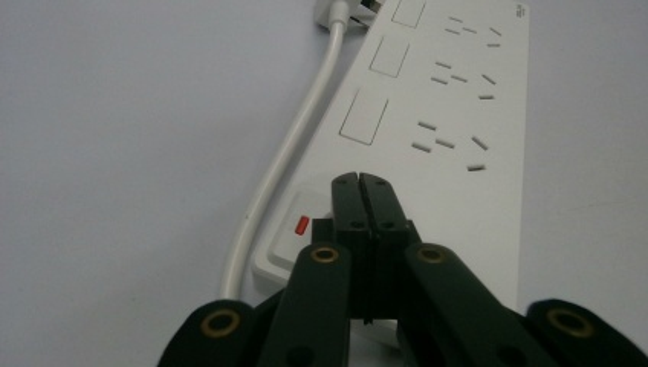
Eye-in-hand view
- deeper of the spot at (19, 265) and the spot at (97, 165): the spot at (97, 165)
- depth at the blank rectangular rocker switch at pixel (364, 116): 5.5 in
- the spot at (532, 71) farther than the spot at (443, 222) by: 3.6 in
